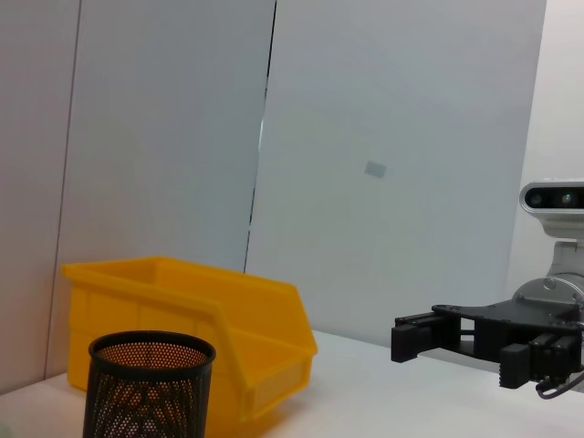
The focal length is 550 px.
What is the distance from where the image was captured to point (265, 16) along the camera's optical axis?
89.1 cm

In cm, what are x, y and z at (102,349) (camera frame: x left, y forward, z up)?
(12.6, 38.5, -8.8)

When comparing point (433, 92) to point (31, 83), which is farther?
point (433, 92)

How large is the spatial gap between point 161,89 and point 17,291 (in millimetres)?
289

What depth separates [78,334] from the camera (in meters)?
0.540

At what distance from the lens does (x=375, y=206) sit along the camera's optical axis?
0.859 meters

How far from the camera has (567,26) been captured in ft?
4.574

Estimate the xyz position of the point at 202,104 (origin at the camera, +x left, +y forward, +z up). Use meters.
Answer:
(0.114, 0.759, 0.160)

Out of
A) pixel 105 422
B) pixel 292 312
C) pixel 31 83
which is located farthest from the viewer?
pixel 292 312

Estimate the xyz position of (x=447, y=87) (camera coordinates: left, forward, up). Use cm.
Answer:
(-23.7, 81.8, 19.7)

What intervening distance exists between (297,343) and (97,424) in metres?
0.257

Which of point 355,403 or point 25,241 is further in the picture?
point 355,403

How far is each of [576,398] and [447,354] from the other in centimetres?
17.7

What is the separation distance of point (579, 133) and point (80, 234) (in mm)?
1259

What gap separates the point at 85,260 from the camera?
59.9 centimetres

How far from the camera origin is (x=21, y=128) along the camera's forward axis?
506mm

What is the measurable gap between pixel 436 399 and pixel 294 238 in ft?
1.160

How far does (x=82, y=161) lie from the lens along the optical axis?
57.7 centimetres

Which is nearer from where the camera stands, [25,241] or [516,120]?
[25,241]

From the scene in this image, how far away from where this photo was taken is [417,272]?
2.754ft

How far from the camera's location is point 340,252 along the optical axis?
88.0 centimetres

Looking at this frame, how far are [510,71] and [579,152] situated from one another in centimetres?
73.4

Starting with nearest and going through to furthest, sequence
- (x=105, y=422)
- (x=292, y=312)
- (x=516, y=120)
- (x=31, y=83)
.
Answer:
(x=105, y=422), (x=31, y=83), (x=292, y=312), (x=516, y=120)
